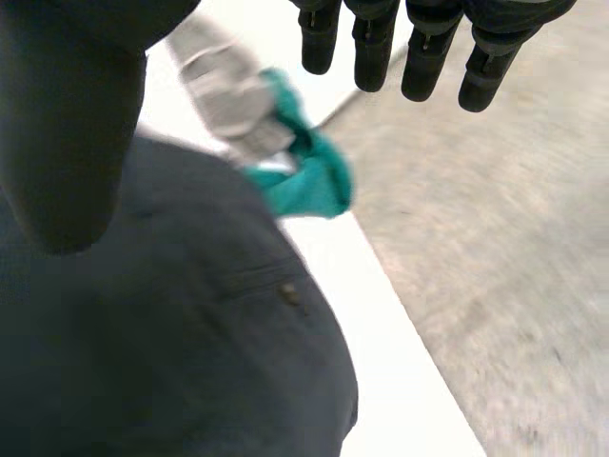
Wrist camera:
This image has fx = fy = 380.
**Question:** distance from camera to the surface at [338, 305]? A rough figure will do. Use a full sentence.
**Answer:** The range from the camera to the surface at [338, 305] is 19 inches.

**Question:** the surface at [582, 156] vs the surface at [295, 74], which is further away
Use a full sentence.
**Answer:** Comparing the surface at [295, 74] and the surface at [582, 156], the more distant object is the surface at [295, 74].

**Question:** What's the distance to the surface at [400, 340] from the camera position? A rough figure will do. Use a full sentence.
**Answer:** Relative to the camera, the surface at [400, 340] sits at a depth of 23 inches.

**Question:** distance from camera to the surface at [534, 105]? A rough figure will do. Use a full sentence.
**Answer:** In camera coordinates, the surface at [534, 105] has a depth of 27 inches.

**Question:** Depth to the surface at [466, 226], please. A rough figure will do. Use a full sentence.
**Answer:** Measured from the camera, the surface at [466, 226] is 27 inches away.

